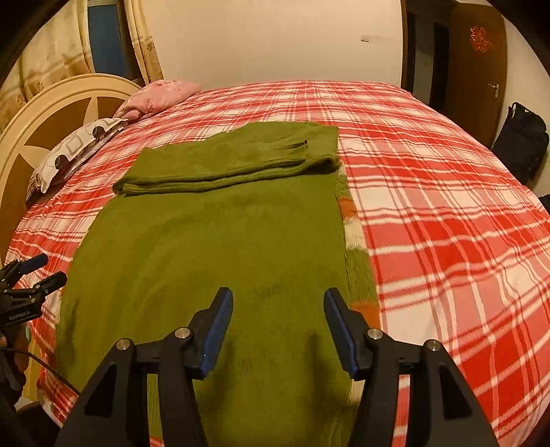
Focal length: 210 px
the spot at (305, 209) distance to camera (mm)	226
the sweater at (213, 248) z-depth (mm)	201
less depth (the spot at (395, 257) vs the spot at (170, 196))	spot at (395, 257)
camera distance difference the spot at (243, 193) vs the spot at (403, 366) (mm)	193
